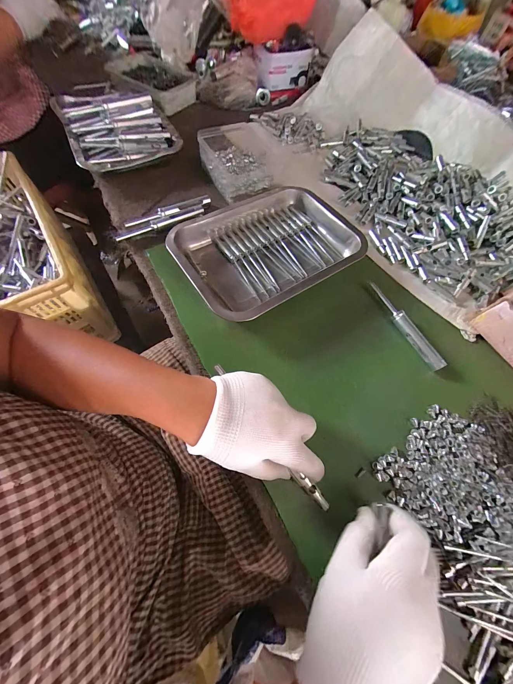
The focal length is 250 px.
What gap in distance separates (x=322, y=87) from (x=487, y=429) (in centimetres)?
71.0

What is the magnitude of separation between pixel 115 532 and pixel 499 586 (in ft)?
1.111

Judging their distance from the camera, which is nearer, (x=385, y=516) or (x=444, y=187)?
(x=385, y=516)

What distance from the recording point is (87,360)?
0.824 ft

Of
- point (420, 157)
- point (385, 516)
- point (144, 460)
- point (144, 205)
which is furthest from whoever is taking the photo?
point (420, 157)

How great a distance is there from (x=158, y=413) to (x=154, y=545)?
20.2 centimetres

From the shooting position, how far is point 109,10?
69.5 cm

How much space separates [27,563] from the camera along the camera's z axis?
151 millimetres

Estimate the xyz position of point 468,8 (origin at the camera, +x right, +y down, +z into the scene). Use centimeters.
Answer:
(55.9, -87.9, 66.4)

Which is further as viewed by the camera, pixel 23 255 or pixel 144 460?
pixel 23 255

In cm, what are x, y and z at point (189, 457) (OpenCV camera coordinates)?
(-9.5, 16.3, 35.8)

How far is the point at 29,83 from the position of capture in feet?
2.109

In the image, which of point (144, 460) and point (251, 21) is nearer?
point (144, 460)

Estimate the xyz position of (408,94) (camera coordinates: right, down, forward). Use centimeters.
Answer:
(32.5, -53.1, 54.0)

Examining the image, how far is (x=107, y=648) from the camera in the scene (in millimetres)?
167

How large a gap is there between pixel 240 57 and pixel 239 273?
582mm

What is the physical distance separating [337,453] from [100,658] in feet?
0.769

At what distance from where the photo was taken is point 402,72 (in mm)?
527

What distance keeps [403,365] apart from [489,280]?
0.206 meters

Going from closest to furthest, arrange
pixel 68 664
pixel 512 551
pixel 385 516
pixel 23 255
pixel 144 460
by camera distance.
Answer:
1. pixel 68 664
2. pixel 385 516
3. pixel 512 551
4. pixel 144 460
5. pixel 23 255

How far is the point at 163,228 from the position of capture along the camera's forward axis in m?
0.398

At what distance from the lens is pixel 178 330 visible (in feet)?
1.088

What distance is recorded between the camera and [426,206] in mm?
436
